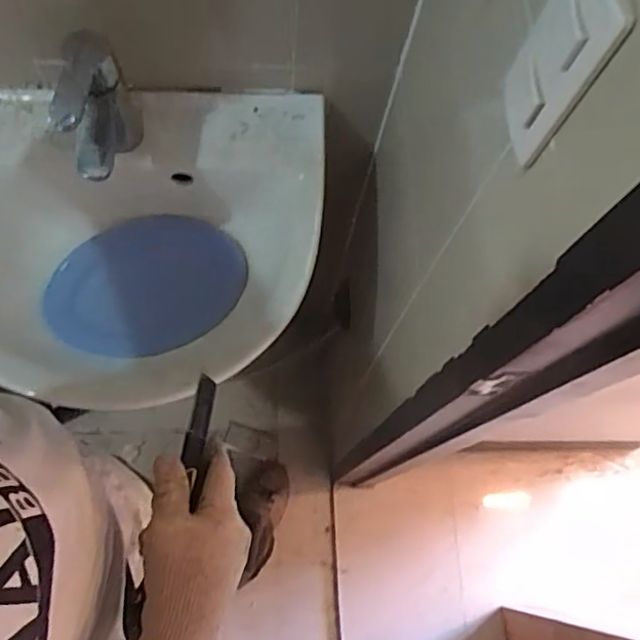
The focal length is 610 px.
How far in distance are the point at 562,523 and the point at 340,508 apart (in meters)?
0.543

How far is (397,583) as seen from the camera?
1.329 m

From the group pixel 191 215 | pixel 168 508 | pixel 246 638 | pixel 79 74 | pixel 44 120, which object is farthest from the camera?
pixel 246 638

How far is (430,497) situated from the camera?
1.419 metres

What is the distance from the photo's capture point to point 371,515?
4.571 ft

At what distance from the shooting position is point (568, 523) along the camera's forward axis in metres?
1.475

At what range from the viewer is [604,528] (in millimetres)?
1475

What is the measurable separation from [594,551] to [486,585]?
0.962 feet

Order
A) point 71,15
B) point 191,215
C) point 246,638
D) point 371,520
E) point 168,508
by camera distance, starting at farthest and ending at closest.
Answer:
point 371,520, point 246,638, point 191,215, point 71,15, point 168,508

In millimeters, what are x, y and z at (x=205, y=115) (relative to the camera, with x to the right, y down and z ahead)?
(-140, -249, 740)

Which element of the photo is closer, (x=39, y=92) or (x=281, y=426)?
(x=39, y=92)

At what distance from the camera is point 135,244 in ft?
2.606

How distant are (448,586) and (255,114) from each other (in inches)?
42.64

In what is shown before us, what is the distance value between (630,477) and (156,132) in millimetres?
1369

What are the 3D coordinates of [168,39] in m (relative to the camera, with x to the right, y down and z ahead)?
(-0.171, -0.316, 0.684)

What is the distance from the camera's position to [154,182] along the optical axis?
75.6 centimetres

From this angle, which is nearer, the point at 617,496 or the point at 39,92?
the point at 39,92

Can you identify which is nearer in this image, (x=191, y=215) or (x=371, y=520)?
(x=191, y=215)

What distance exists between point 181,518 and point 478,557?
1120 millimetres

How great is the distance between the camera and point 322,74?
2.416 ft

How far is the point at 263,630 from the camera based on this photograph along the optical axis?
126.6 cm

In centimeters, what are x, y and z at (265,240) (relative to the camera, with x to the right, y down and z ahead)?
(-7.6, -10.9, 83.4)

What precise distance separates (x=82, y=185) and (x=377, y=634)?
111.3 centimetres
